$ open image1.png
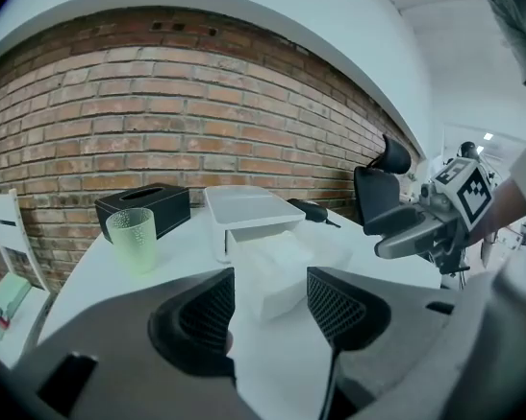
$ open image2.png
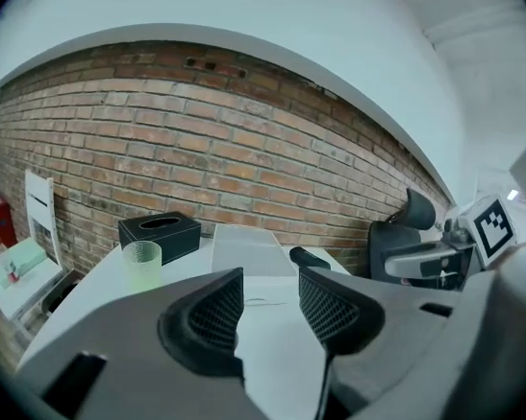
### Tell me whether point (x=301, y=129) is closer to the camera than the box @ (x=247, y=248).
No

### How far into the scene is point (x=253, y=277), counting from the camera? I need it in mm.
279

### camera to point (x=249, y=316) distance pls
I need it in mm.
267

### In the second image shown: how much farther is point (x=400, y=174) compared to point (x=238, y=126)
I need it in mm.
246

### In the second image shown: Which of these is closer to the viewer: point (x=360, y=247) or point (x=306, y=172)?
point (x=306, y=172)

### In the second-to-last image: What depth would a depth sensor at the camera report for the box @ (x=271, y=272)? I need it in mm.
241

